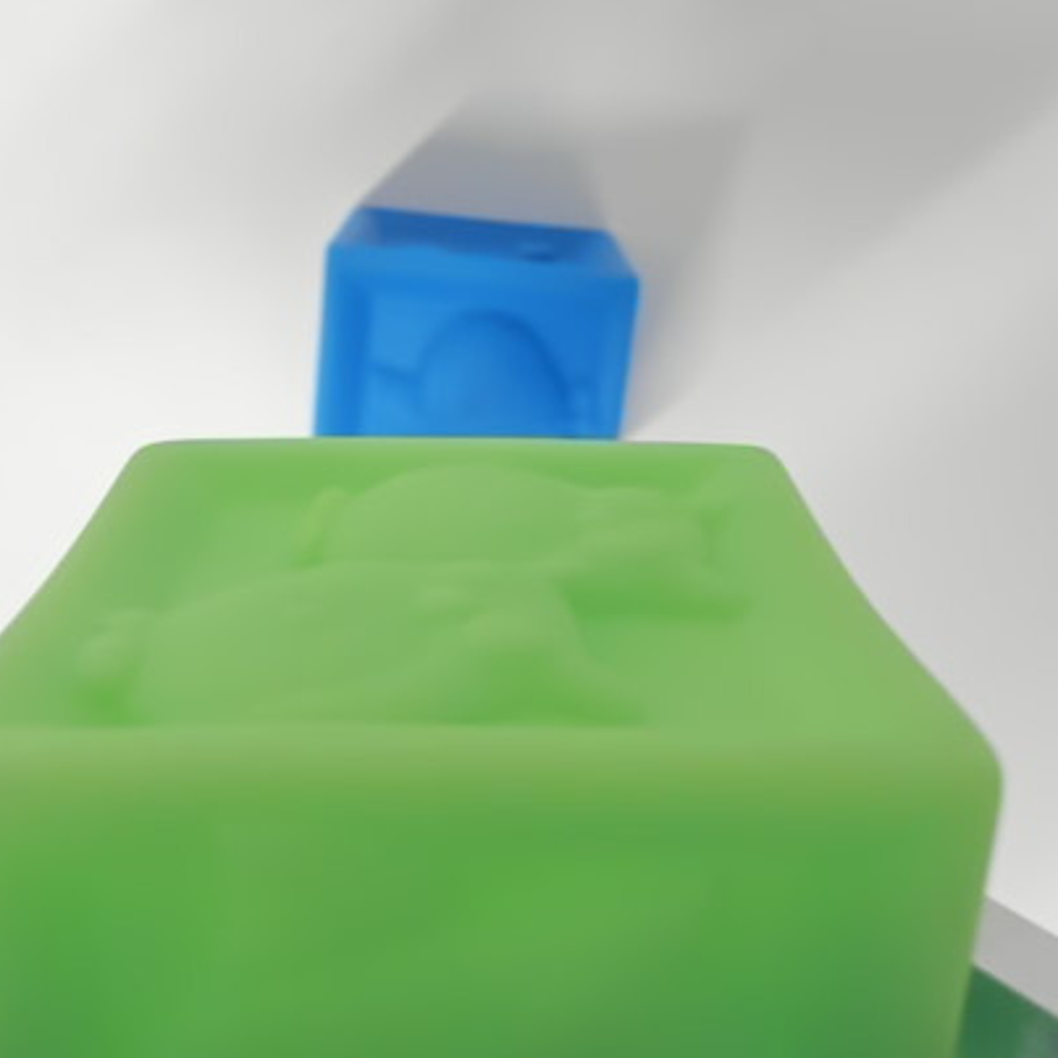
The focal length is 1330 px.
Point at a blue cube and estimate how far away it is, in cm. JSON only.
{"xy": [468, 326], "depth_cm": 22.5}
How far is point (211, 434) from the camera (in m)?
0.28
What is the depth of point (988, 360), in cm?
28.0
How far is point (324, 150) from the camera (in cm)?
26.7
